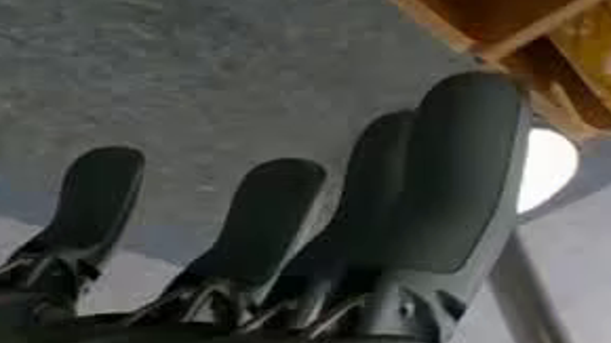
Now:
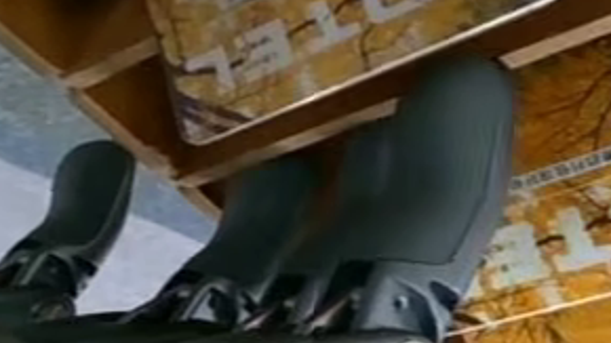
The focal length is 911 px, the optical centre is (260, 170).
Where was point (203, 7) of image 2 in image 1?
out of view
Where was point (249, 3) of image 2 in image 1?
out of view
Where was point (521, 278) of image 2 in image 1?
out of view
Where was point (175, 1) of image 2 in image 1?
out of view
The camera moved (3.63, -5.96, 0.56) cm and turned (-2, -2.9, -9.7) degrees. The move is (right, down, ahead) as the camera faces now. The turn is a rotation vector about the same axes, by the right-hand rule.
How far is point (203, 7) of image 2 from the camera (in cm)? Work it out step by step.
Match in image 1: out of view, so can't triangulate
Estimated depth ≈ 14.7 cm
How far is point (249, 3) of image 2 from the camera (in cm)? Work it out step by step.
Match in image 1: out of view, so can't triangulate
Estimated depth ≈ 14.2 cm
